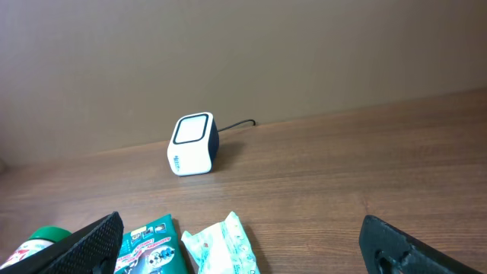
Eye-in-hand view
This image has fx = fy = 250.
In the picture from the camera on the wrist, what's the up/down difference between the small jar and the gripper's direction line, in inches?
down 7.7 in
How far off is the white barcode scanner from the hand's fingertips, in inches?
16.1 in
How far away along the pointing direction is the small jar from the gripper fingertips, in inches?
7.0 in
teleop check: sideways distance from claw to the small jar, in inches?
left 10.6 in
